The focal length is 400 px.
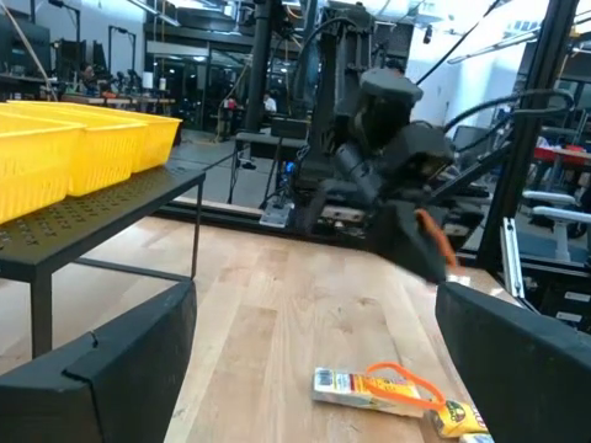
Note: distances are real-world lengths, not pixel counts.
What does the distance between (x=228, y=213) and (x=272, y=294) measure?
32.9 centimetres

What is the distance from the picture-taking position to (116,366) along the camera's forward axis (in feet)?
0.209

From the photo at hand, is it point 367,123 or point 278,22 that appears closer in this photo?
point 367,123

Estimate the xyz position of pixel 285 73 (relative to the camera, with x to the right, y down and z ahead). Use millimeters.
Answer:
(-32, -447, 1206)

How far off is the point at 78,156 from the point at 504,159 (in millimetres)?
691

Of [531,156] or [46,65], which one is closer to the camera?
[531,156]

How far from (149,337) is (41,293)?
16.8 centimetres

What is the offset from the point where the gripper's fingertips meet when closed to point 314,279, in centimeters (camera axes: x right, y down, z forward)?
(2.2, 6.9, 49.8)

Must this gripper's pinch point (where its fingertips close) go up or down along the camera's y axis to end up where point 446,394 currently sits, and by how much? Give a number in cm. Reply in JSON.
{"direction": "down", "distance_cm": 15.0}

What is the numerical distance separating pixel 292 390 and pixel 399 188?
21.3 cm

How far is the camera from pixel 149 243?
0.644 metres

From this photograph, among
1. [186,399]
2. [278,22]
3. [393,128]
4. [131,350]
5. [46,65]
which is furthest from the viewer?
[46,65]

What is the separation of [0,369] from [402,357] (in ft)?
1.276

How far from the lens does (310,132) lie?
28.56 inches

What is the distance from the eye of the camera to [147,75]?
14.575 ft

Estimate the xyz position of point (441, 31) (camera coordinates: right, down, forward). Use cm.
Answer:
(155.0, -202.5, 429.6)

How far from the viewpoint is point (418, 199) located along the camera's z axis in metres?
0.385

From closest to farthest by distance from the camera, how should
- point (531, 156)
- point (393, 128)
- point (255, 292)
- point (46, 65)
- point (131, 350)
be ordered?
point (131, 350), point (393, 128), point (255, 292), point (531, 156), point (46, 65)

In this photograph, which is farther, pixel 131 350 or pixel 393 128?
pixel 393 128

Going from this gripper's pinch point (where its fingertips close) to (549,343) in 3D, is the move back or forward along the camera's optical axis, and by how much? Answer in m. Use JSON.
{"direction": "back", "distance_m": 0.040}

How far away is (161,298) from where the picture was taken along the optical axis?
0.092 meters

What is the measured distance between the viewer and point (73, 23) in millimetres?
4143

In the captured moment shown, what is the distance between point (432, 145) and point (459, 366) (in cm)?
29.6

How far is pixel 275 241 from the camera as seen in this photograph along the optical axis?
74.0 cm

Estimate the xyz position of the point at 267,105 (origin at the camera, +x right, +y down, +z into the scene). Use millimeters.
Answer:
(-88, -366, 1258)

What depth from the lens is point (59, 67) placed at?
4129 millimetres

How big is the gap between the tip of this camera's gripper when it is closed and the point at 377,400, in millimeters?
275
